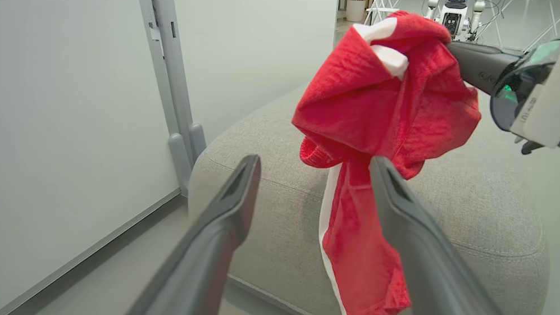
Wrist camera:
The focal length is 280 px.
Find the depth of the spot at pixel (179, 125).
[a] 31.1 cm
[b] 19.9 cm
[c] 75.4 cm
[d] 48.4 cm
c
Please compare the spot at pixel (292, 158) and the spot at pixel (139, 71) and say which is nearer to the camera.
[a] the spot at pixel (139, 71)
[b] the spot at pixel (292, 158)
b
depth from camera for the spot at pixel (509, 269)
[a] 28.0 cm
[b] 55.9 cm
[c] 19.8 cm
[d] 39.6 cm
a
